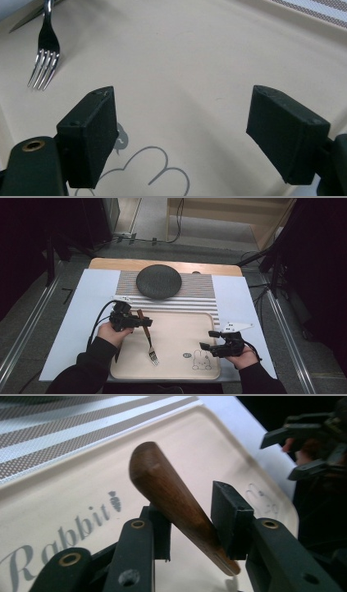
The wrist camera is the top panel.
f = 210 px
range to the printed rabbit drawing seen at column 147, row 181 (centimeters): 14
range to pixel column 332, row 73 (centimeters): 16
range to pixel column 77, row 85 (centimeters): 21
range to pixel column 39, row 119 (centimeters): 19
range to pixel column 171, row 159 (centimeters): 15
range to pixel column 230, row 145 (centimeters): 14
